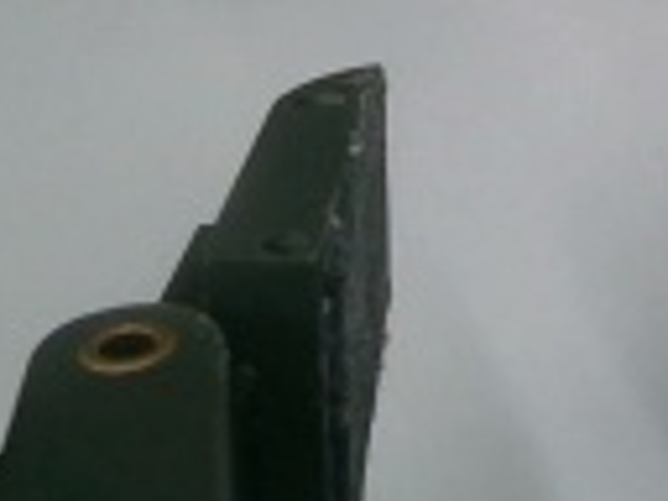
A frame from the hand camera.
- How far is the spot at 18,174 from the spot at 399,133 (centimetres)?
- approx. 8.8 centimetres
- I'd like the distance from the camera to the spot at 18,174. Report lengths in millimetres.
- approx. 267 millimetres
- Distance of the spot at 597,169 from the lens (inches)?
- approx. 8.8 inches
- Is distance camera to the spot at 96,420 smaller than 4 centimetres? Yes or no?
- no
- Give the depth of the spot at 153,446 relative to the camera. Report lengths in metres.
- approx. 0.065 metres
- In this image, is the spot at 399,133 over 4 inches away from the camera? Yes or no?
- yes
